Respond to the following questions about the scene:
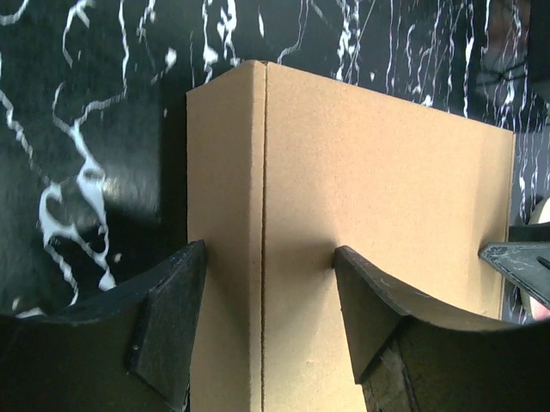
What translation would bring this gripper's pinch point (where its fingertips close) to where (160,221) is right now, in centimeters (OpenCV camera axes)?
(-5.4, -1.3, 1.1)

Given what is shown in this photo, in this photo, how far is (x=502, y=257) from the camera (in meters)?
0.243

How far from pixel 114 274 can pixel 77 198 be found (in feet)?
0.121

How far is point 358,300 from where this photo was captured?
0.349 ft

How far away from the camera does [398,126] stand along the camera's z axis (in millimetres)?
170

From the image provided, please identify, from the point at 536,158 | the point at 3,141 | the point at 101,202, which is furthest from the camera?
the point at 536,158

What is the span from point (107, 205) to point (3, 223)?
3.6 cm

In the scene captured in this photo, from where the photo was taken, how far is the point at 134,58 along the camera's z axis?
14.7cm

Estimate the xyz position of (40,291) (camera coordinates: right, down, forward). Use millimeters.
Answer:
(-94, 33, 133)

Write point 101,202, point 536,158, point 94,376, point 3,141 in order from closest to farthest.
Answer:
point 94,376 < point 3,141 < point 101,202 < point 536,158

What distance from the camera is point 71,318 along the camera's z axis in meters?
0.067

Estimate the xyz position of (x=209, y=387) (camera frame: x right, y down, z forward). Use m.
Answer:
(-0.031, 0.082, 0.153)

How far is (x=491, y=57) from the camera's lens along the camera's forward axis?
1.234 feet

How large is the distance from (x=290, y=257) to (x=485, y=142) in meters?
0.187

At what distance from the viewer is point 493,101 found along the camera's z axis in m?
0.390

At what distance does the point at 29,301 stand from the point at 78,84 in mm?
89

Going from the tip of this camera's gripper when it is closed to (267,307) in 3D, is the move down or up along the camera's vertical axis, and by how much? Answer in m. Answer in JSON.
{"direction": "down", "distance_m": 0.019}

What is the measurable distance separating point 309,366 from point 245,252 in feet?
0.202

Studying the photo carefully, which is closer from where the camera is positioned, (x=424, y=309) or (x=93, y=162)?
(x=424, y=309)

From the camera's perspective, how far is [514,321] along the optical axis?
1.681ft

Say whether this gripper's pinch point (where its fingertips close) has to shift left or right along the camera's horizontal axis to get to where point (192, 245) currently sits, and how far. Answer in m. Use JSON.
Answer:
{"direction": "left", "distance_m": 0.033}

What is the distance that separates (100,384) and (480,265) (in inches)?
10.49

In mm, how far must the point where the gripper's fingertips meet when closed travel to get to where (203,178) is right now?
45

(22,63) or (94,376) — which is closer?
(94,376)

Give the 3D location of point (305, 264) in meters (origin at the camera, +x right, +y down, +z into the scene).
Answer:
(0.012, 0.023, 0.139)

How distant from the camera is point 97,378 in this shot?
63mm
